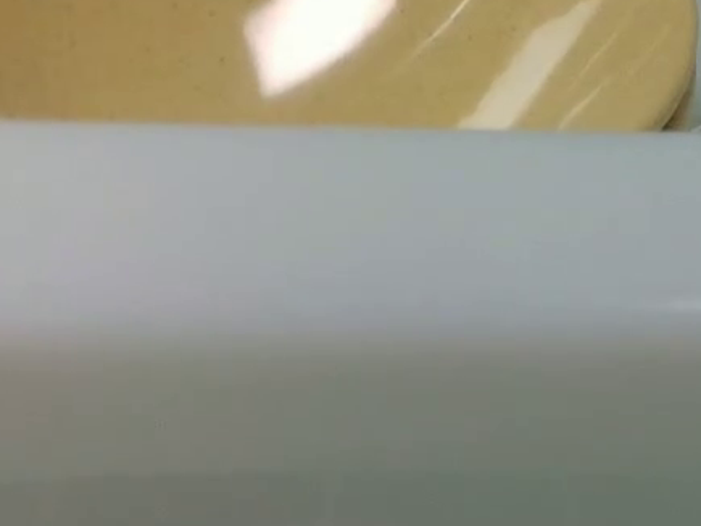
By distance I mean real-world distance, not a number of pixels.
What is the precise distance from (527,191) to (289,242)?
0.072 feet

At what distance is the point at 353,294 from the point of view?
12.5cm

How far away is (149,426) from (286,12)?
0.821ft

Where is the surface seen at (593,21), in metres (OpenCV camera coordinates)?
(0.051, -0.050, 0.303)

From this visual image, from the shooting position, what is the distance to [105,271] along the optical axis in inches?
5.07

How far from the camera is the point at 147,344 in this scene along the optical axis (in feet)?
0.42

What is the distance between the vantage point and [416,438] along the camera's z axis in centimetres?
13.1

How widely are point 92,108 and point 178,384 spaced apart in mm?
250

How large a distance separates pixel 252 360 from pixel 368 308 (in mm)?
11

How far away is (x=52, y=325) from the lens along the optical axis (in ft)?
0.42

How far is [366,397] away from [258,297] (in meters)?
0.01

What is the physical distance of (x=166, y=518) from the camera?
0.521ft

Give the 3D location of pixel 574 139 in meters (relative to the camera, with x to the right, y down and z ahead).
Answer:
(0.021, -0.012, 0.137)

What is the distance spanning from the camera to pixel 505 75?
32.3 centimetres

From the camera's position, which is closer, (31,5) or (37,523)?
(37,523)

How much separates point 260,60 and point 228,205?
0.24m

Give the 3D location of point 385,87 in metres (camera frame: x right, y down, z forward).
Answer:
(0.009, -0.041, 0.350)

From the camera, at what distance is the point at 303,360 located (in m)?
0.13

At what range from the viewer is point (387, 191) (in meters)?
0.13
